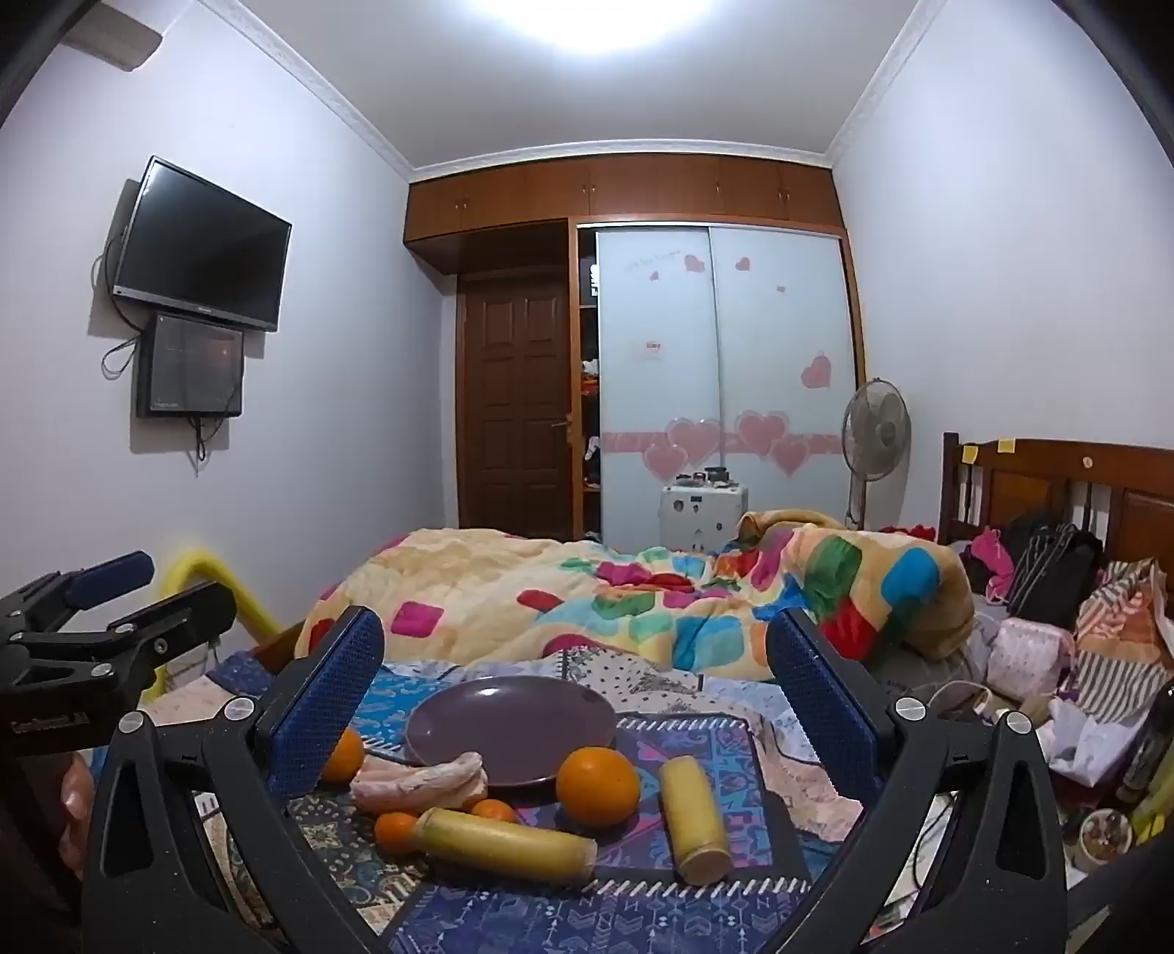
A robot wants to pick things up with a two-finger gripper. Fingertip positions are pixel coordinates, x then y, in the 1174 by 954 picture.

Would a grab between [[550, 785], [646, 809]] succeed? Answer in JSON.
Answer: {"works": true}

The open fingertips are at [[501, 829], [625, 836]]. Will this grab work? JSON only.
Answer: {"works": false, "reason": "misses"}

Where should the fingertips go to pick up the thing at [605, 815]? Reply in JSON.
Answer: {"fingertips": [[542, 794], [655, 794]]}

